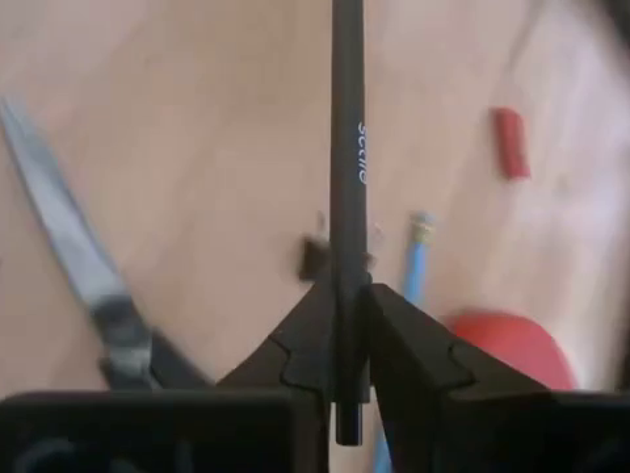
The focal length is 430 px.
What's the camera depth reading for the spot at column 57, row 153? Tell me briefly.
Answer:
The spot at column 57, row 153 sits about 5.7 in away.
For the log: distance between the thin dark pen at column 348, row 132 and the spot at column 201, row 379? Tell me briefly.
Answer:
Close to 4.4 in.
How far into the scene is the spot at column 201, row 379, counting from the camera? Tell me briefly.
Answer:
The camera is 6.4 in from the spot at column 201, row 379.
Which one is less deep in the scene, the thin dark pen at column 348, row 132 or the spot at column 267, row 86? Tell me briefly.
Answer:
Pretty sure it's the thin dark pen at column 348, row 132.
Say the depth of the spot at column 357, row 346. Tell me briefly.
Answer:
4.1 in or so.
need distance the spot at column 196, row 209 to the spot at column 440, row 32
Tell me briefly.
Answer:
Roughly 7.8 in.
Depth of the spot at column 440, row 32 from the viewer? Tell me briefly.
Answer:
Maybe 10.6 in.
